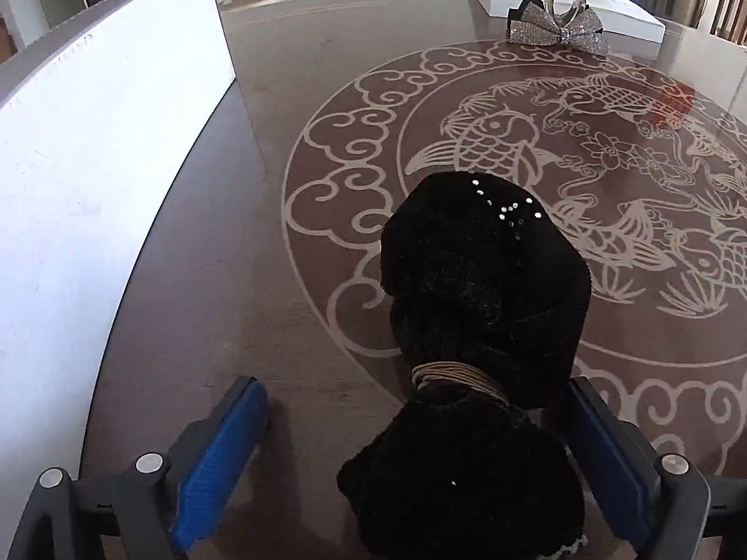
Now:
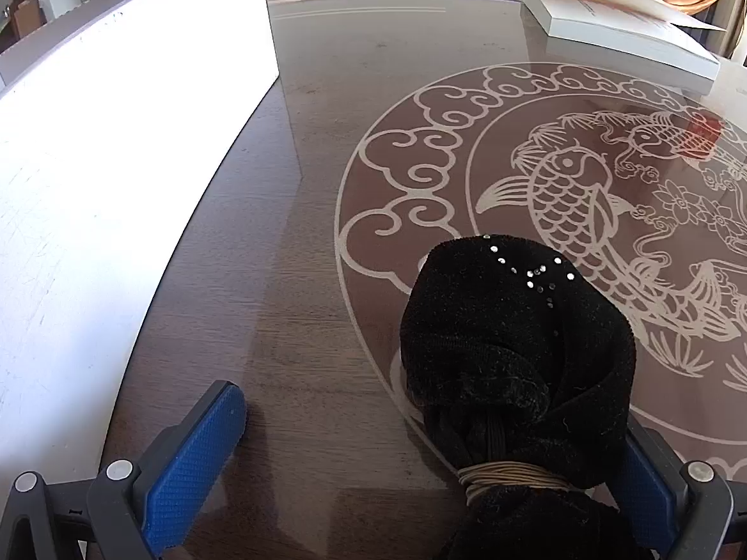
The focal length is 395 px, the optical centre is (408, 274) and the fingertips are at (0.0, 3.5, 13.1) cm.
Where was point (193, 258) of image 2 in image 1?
[161, 247]
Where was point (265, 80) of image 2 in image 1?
[223, 84]
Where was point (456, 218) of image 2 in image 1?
[387, 180]
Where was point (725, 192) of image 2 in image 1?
[661, 140]
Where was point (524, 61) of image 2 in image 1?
[463, 41]
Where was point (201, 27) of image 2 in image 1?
[160, 41]
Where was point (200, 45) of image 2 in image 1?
[160, 57]
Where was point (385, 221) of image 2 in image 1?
[324, 189]
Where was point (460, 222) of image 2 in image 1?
[390, 183]
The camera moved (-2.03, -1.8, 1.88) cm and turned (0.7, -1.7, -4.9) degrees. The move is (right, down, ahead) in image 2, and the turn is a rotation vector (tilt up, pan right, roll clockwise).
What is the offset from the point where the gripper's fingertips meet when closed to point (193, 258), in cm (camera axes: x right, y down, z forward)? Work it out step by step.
Same point in image 1: (161, 247)
Lens distortion: too large to triangulate
Depth ≈ 14.8 cm
Right of the camera ≈ -9.0 cm
Down from the camera ≈ -0.7 cm
From the fingertips = (right, down, depth) - fingertips = (-9.0, -0.7, 14.8) - (0.0, 3.5, 13.1) = (-9.0, -4.2, 1.7) cm
Would the fingertips close on that exact spot? no
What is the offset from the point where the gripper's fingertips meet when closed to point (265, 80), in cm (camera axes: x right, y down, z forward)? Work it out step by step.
Same point in image 1: (223, 84)
Lens distortion: too large to triangulate
Depth ≈ 22.4 cm
Right of the camera ≈ -9.3 cm
Down from the camera ≈ -12.7 cm
From the fingertips = (right, down, depth) - fingertips = (-9.3, -12.7, 22.4) - (0.0, 3.5, 13.1) = (-9.3, -16.2, 9.3) cm
Would the fingertips close on that exact spot? no
